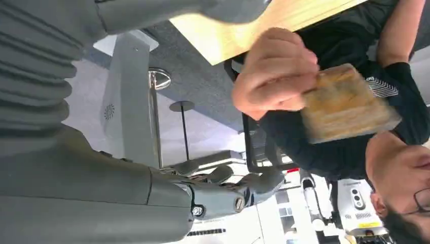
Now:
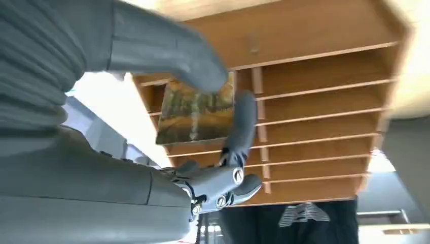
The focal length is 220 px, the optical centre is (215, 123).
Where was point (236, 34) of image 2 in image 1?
out of view
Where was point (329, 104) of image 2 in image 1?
out of view
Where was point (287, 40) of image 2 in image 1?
out of view
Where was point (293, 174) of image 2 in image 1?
out of view
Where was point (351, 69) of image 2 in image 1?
out of view
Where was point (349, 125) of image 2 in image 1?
out of view
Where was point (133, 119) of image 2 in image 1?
out of view
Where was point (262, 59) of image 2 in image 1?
out of view
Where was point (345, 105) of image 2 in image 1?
out of view
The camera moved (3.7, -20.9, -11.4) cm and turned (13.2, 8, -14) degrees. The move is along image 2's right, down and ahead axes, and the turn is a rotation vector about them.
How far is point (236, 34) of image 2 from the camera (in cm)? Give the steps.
In image 1: out of view, so can't triangulate
Depth ≈ 18.3 cm
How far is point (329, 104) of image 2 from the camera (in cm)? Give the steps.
In image 1: out of view, so can't triangulate
Depth ≈ 18.6 cm
